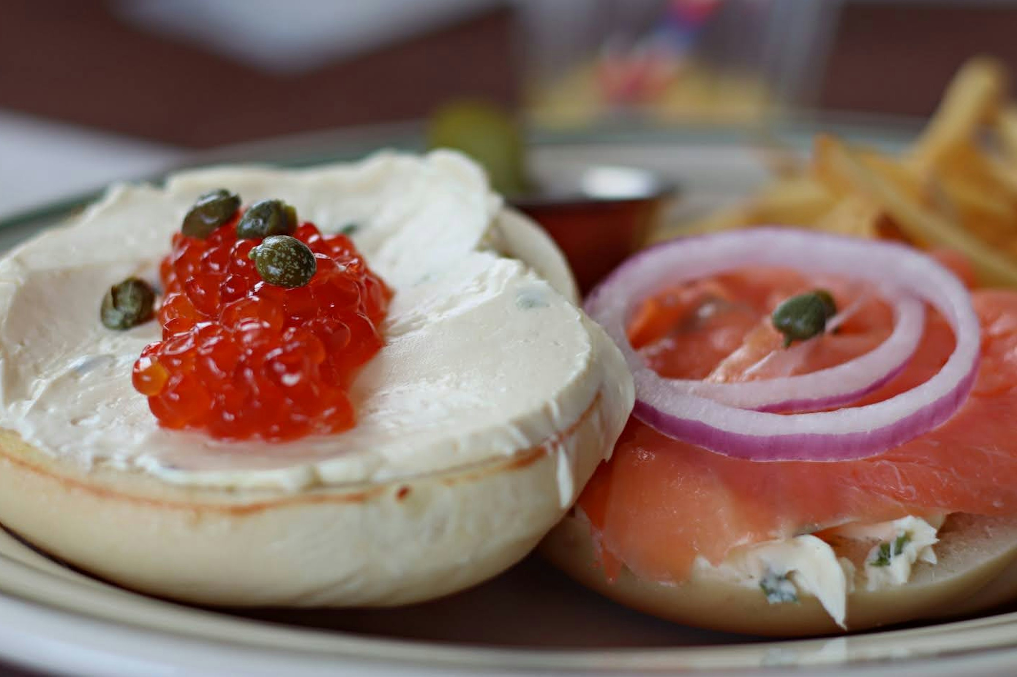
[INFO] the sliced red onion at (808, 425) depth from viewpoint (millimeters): 285
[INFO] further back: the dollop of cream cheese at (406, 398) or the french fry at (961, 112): french fry
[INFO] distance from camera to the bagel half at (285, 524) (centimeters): 25.2
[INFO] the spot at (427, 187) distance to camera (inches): 13.3
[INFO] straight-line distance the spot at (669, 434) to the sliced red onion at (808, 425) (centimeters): 2.2
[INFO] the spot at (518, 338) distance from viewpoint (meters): 0.279
